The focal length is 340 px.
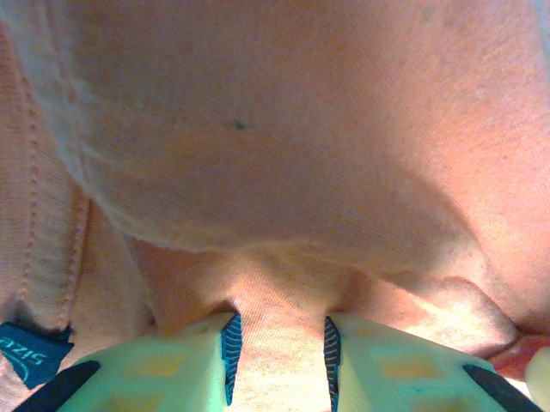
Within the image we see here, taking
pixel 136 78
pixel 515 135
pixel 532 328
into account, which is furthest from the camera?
pixel 532 328

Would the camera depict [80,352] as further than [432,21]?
Yes

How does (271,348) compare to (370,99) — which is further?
(271,348)

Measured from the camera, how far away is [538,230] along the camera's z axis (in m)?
0.090

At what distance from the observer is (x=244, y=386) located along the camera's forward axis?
10.5 cm

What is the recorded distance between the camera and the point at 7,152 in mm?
59

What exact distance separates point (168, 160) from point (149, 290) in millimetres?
32

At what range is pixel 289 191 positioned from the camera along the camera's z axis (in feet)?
0.237

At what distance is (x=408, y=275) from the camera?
3.40 inches

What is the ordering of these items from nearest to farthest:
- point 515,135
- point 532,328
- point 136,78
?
point 136,78
point 515,135
point 532,328

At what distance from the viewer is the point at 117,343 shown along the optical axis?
86 millimetres

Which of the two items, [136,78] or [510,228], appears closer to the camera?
[136,78]

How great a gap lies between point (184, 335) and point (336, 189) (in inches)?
1.85

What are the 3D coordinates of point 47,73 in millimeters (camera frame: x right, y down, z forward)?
(-38, -22, 55)

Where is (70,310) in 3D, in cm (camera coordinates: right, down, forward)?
(-4.8, 2.5, 7.7)

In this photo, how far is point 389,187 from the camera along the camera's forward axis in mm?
77

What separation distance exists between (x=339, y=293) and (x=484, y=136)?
53mm

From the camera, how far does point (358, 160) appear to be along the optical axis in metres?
0.073

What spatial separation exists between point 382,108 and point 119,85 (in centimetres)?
5.1

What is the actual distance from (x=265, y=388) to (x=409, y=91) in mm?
96

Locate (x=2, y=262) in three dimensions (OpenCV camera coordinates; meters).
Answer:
(-0.056, 0.012, 0.068)

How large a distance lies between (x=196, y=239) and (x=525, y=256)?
90 mm

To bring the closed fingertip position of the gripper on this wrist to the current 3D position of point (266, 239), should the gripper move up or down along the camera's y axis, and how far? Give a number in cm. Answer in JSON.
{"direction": "up", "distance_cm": 2.7}

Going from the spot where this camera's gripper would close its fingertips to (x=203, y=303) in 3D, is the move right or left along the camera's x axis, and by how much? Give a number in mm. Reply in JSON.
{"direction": "left", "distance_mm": 19}

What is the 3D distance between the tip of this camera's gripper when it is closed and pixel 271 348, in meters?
0.009

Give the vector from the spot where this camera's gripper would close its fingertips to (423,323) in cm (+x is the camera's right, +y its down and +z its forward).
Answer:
(4.2, 0.0, 0.4)

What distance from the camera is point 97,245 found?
0.235ft
